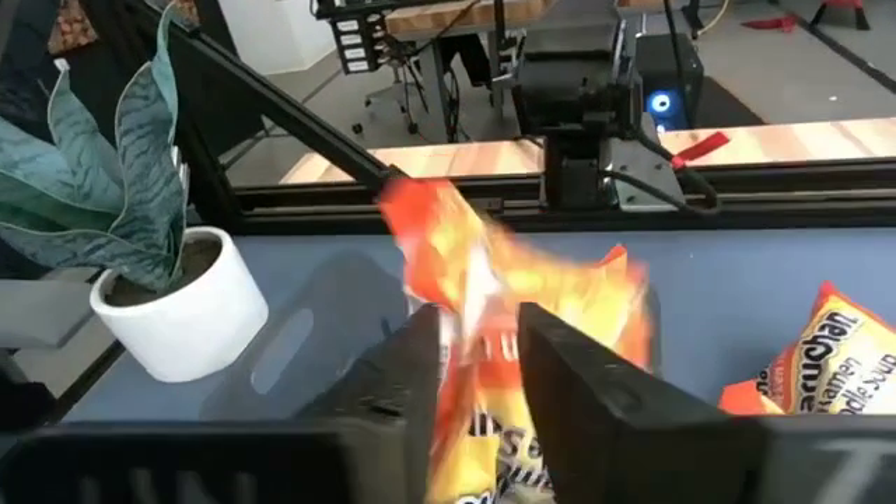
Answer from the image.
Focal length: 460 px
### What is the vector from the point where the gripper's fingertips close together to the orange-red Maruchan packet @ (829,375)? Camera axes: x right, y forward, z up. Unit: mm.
(167, 100, -38)

